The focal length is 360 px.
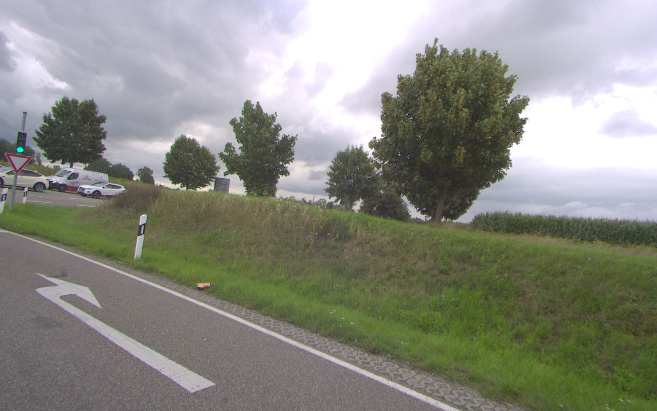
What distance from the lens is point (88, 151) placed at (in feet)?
152

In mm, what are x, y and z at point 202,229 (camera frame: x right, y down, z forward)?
(-4167, 776, 11843)

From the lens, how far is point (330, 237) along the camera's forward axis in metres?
9.53

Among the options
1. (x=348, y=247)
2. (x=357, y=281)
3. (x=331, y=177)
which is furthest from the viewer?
(x=331, y=177)

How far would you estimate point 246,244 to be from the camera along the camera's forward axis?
10397 mm

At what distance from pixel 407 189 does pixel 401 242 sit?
10785 millimetres

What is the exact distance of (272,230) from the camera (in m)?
10.7

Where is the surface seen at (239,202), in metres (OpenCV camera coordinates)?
(-3.24, -0.12, 13.17)

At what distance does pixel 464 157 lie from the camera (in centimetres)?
1594

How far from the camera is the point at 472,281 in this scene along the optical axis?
6.73 m

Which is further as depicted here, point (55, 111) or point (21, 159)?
point (55, 111)

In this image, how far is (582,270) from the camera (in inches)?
244

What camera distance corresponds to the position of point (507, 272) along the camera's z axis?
262 inches

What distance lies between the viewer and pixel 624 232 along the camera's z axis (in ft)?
66.4

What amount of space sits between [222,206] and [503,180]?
1411 centimetres

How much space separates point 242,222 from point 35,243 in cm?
527

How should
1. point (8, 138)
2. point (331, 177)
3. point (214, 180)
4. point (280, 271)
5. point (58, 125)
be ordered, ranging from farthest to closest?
point (214, 180) → point (58, 125) → point (331, 177) → point (8, 138) → point (280, 271)

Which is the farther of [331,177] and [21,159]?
[331,177]

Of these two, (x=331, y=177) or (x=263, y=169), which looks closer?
(x=263, y=169)

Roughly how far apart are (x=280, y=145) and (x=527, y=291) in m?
18.1

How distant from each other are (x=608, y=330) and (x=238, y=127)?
1943 centimetres

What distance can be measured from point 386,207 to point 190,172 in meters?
34.2

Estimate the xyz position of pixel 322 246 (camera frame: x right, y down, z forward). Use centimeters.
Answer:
(-15, 104, 935)
